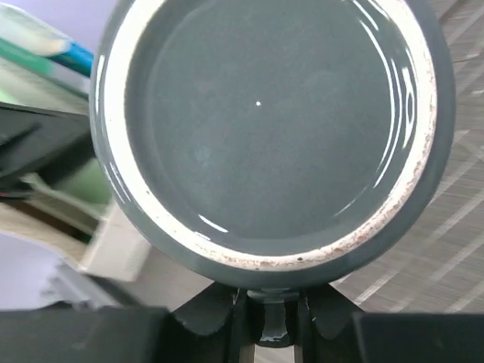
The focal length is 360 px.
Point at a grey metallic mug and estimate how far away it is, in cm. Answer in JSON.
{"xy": [273, 131], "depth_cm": 8.3}
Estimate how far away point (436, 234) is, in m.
0.36
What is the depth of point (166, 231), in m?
0.08
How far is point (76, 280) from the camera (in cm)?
67.3
